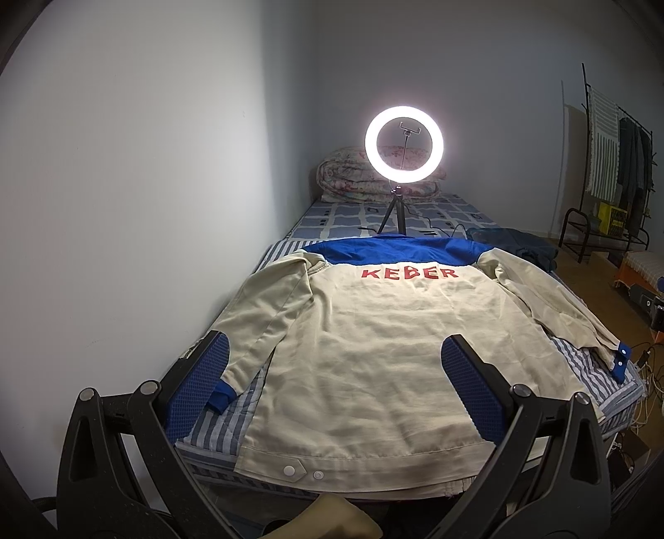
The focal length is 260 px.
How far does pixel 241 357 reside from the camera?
42.2 centimetres

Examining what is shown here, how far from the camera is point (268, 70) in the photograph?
67.7 cm

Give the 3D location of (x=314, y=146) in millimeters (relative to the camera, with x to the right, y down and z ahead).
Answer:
(-109, -728, 1467)

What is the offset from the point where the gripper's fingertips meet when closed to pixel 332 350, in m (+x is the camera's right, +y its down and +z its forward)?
(0.001, 0.119, 0.308)

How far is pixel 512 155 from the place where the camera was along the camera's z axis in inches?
66.77

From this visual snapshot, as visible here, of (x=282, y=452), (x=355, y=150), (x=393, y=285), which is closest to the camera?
(x=282, y=452)

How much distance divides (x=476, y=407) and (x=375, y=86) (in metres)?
1.98

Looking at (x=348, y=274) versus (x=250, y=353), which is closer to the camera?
(x=250, y=353)

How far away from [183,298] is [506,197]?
2.47m

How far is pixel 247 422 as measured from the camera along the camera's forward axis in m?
0.30

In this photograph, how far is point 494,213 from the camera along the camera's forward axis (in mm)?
1954

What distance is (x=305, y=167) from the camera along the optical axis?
129.4cm

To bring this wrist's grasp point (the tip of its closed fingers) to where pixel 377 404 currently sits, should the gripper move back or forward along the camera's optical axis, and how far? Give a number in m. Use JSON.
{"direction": "forward", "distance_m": 0.198}

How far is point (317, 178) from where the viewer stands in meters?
1.42

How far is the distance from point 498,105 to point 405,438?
2.40 m

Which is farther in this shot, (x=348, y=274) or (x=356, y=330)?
(x=348, y=274)

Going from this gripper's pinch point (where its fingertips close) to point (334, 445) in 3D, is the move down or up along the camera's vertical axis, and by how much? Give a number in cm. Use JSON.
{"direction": "down", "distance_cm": 20.2}

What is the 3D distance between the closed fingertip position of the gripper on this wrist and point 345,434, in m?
0.25

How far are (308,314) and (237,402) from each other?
0.24m

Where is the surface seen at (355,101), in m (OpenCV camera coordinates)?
(0.169, -1.166, 1.563)

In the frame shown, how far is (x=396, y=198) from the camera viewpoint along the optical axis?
0.89m

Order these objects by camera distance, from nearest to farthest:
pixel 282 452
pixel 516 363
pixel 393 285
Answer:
pixel 282 452 < pixel 516 363 < pixel 393 285

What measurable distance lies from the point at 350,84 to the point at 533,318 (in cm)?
180.2

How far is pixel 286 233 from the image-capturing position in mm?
1036

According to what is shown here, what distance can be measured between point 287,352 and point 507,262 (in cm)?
62.1

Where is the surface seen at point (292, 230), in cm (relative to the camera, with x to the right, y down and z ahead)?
(-16.7, -14.0, 106.1)
